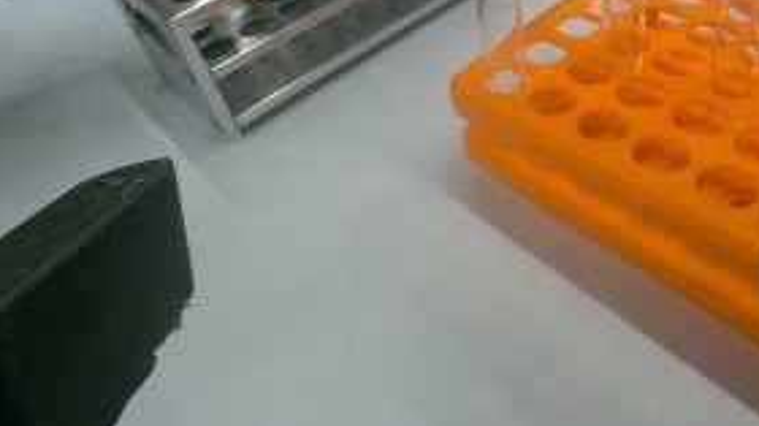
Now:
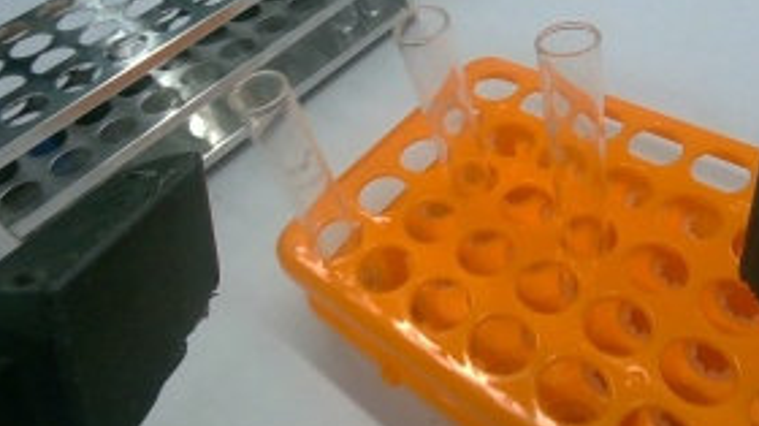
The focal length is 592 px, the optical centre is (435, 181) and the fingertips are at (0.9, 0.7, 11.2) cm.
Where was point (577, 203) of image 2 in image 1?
[725, 63]
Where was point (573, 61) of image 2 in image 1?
out of view
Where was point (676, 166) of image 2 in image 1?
out of view
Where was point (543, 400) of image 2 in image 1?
[698, 189]
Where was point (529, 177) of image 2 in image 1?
[680, 45]
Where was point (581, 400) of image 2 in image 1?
[732, 190]
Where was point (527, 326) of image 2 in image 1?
[682, 143]
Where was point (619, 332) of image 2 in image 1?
out of view
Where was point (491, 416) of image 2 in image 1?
[650, 205]
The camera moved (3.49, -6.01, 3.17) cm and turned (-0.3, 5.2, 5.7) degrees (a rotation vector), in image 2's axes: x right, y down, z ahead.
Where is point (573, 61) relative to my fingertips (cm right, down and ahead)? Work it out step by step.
Same point in image 1: out of view, so can't triangulate
Depth: about 13.7 cm
Right of the camera = (x - centre x) * depth / focal length = (573 - 435) * 13.7 / 592 = 3.2 cm
Down from the camera = (y - centre y) * depth / focal length = (61 - 181) * 13.7 / 592 = -2.8 cm
From the fingertips = (right, down, depth) - fingertips = (3.2, -2.8, 13.7) - (0.9, 0.7, 11.2) = (2.3, -3.5, 2.5) cm
If I closed now, would that point be between the fingertips? no
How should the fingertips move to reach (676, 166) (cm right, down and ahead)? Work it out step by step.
Same point in image 1: out of view, so can't triangulate
Depth: about 19.3 cm
Right of the camera = (x - centre x) * depth / focal length = (676 - 435) * 19.3 / 592 = 7.9 cm
Down from the camera = (y - centre y) * depth / focal length = (166 - 181) * 19.3 / 592 = -0.5 cm
From the fingertips = (right, down, depth) - fingertips = (7.9, -0.5, 19.3) - (0.9, 0.7, 11.2) = (7.0, -1.2, 8.1) cm
If I closed now, would that point be between the fingertips? no
